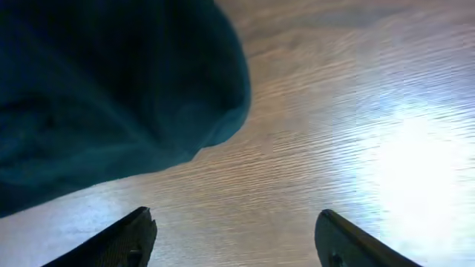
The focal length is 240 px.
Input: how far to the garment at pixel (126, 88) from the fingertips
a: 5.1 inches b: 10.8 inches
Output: a
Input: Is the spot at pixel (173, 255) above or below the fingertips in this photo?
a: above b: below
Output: b
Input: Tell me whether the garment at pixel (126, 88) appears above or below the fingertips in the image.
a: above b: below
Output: a
